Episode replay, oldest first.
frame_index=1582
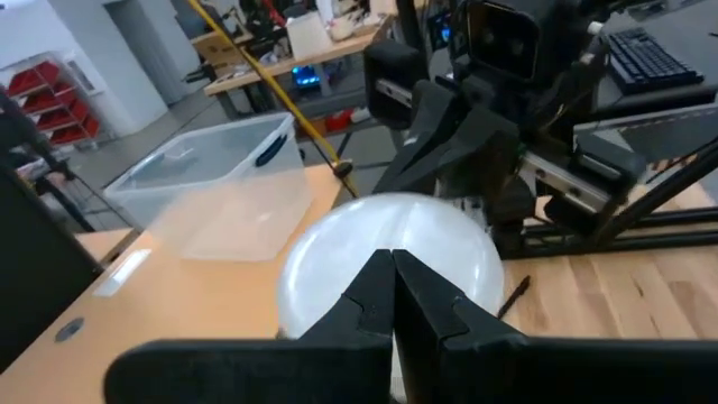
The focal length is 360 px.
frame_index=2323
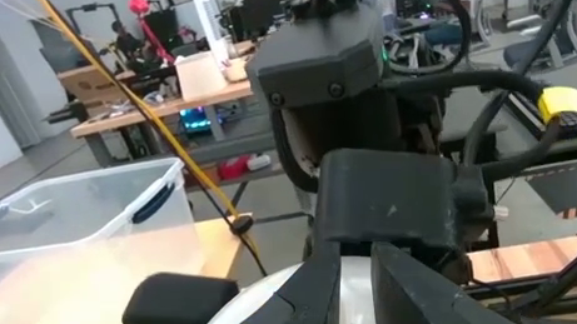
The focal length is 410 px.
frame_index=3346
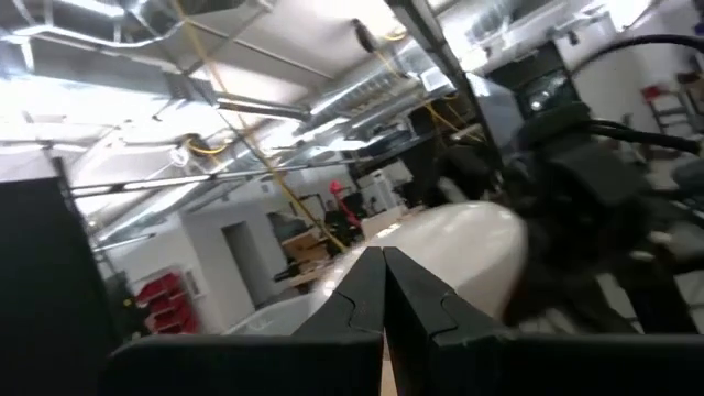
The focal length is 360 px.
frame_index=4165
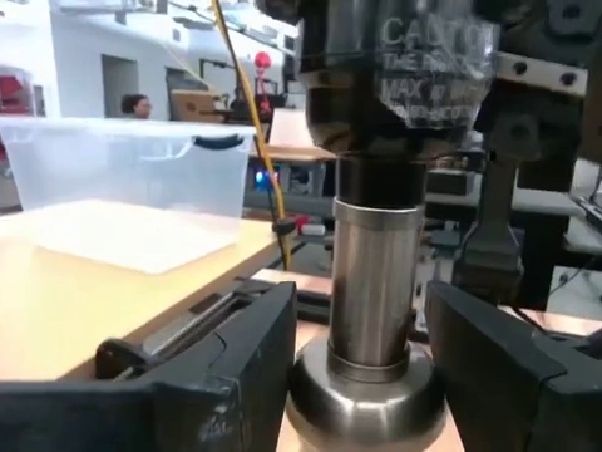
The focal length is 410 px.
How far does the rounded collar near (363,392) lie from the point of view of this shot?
84 mm.
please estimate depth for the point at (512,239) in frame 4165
529 mm.
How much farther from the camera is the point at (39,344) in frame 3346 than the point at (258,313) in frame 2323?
728 mm.
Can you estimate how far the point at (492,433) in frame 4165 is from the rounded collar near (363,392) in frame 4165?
26 mm.
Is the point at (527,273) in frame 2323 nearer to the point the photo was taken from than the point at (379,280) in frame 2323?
Nope.
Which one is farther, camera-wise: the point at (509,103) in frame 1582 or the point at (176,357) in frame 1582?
The point at (509,103) in frame 1582.
